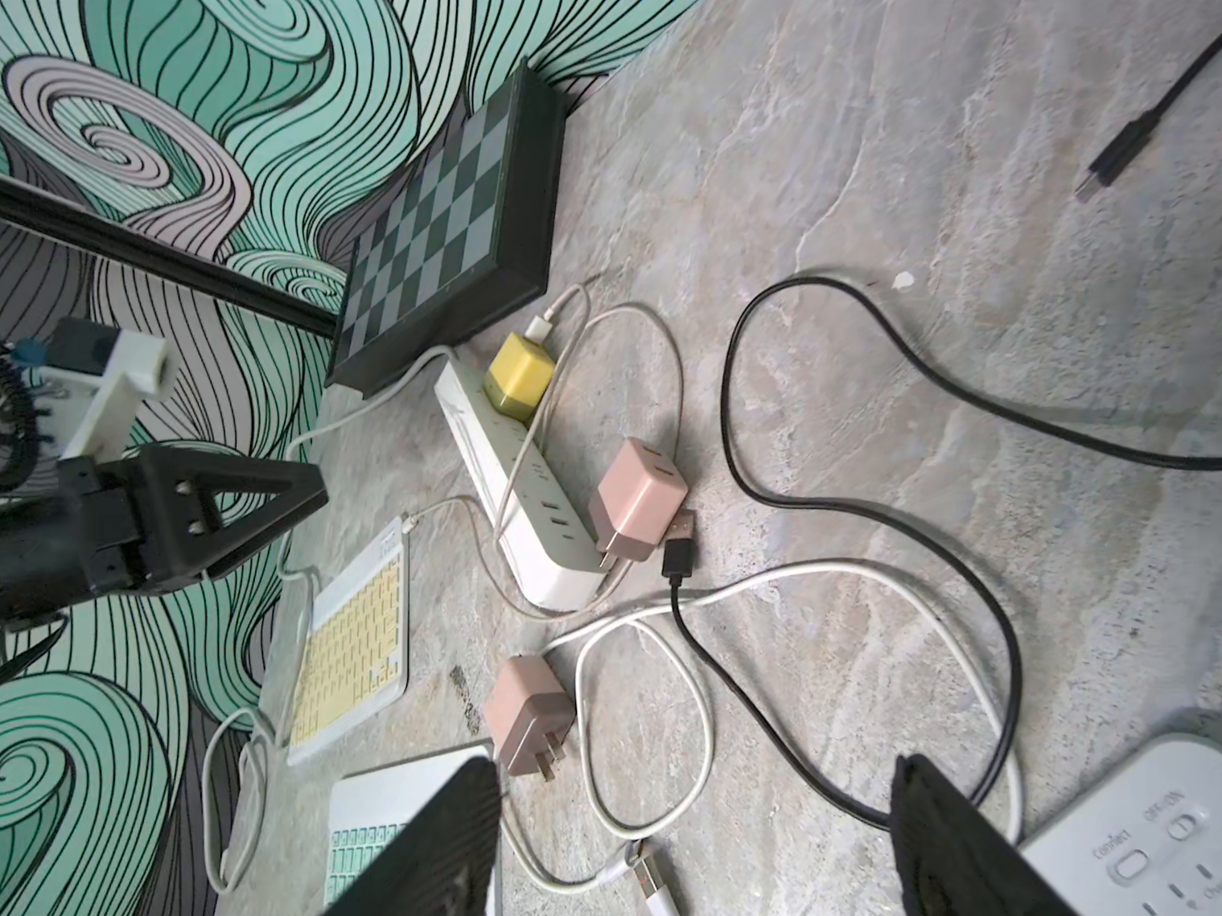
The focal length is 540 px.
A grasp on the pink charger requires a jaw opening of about 42 mm.
